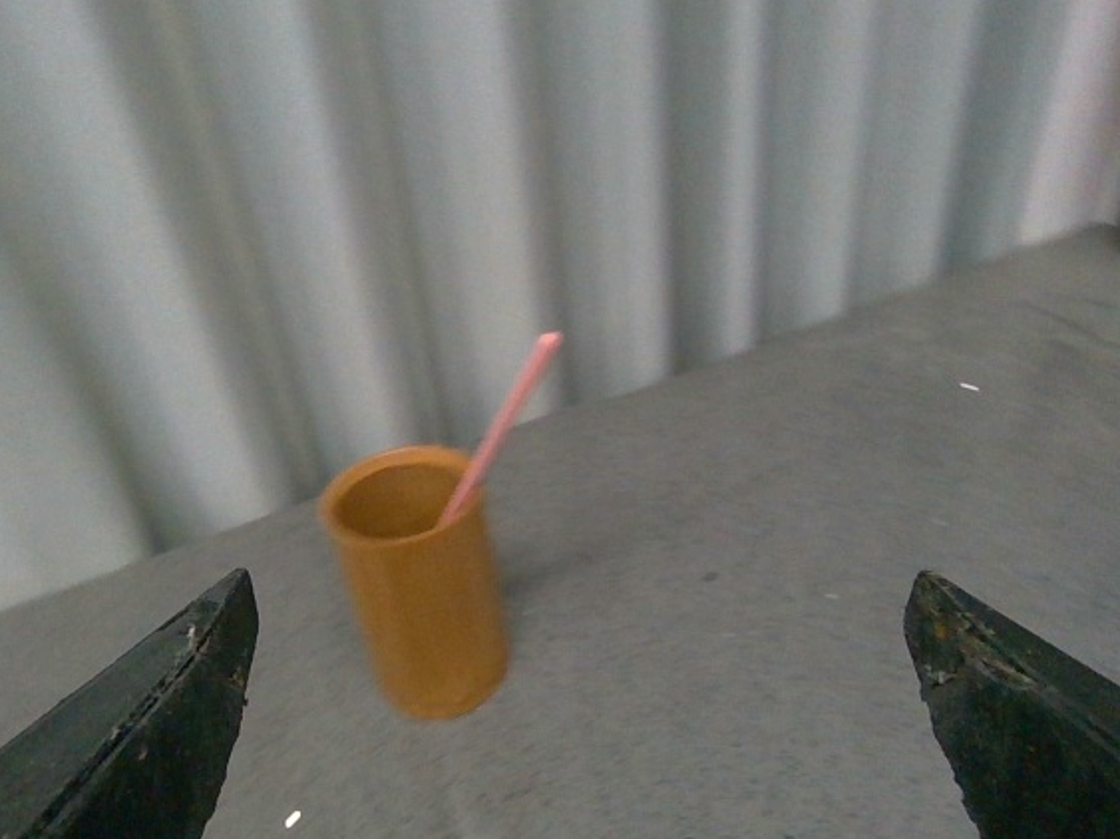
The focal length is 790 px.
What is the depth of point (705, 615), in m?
0.477
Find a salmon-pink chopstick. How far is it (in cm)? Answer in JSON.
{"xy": [550, 342], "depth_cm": 34.9}
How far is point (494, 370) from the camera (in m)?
0.678
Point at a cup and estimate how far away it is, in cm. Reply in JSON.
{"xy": [422, 577], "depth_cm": 37.9}
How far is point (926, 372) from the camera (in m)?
0.683
